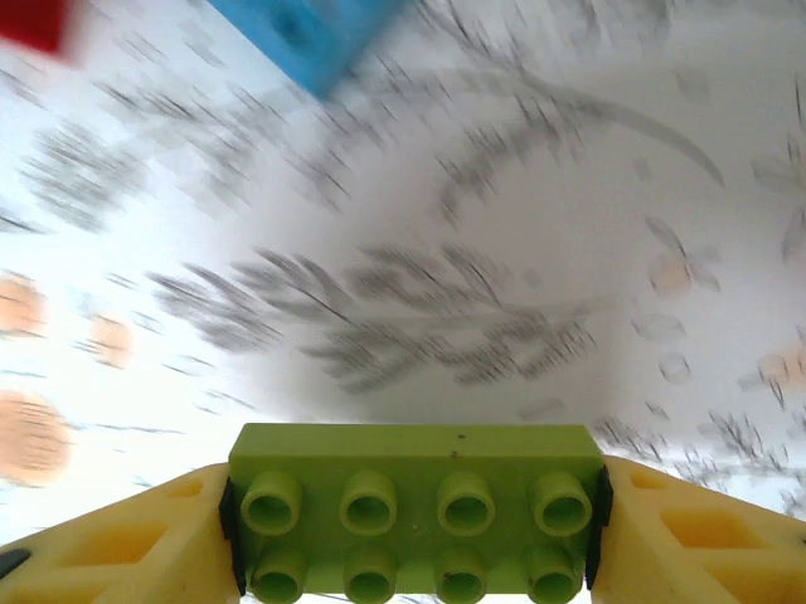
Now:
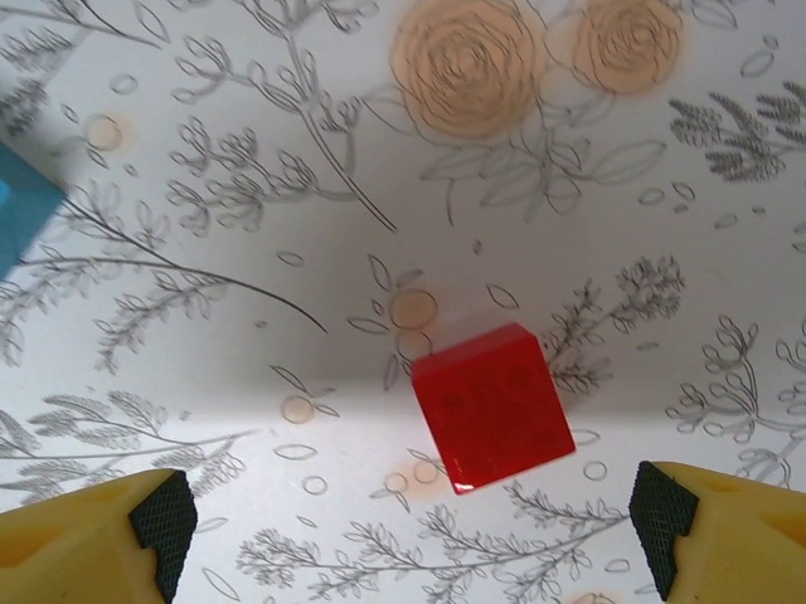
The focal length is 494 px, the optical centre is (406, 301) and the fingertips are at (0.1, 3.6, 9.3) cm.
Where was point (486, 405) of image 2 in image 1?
out of view
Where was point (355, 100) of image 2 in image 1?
out of view
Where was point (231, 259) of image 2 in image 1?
[617, 86]
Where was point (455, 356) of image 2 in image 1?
out of view
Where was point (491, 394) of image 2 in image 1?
out of view
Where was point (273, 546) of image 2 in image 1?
[612, 436]
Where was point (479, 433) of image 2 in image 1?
out of view
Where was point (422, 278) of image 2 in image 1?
out of view
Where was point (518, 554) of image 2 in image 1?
out of view
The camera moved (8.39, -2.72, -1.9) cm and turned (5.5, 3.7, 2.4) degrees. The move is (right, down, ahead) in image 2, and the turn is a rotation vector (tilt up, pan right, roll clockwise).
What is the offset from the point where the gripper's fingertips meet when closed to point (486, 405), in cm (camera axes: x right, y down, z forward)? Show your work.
In image 1: out of view, so can't triangulate
Depth ~ 11.6 cm
Right of the camera = (x - centre x) * depth / focal length = (486 - 406) * 11.6 / 494 = 1.9 cm
Down from the camera = (y - centre y) * depth / focal length = (405 - 301) * 11.6 / 494 = 2.4 cm
Offset = (right, down, depth) - fingertips = (1.9, 2.4, 11.6) - (0.1, 3.6, 9.3) = (1.8, -1.2, 2.3) cm
Between the fingers? no
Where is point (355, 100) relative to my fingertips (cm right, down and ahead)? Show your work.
In image 1: out of view, so can't triangulate
Depth ~ 12.7 cm
Right of the camera = (x - centre x) * depth / focal length = (355 - 406) * 12.7 / 494 = -1.3 cm
Down from the camera = (y - centre y) * depth / focal length = (100 - 301) * 12.7 / 494 = -5.2 cm
Offset = (right, down, depth) - fingertips = (-1.3, -5.2, 12.7) - (0.1, 3.6, 9.3) = (-1.4, -8.8, 3.4) cm
Between the fingers? no
